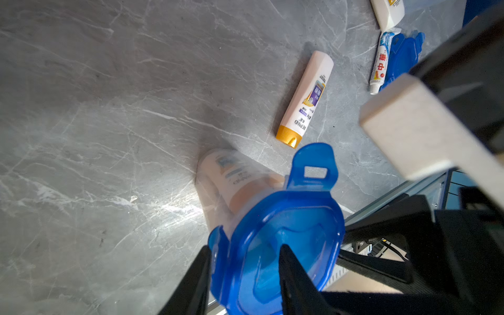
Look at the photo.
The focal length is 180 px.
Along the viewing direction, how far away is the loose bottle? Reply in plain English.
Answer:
The image puts the loose bottle at a depth of 22.7 centimetres.
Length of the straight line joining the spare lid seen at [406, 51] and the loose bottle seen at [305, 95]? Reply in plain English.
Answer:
The spare lid seen at [406, 51] and the loose bottle sit about 25.1 centimetres from each other.
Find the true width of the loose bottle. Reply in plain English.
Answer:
The width of the loose bottle is 3.5 centimetres.
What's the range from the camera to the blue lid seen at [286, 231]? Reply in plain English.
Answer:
In this image, the depth of the blue lid seen at [286, 231] is roughly 9.8 centimetres.
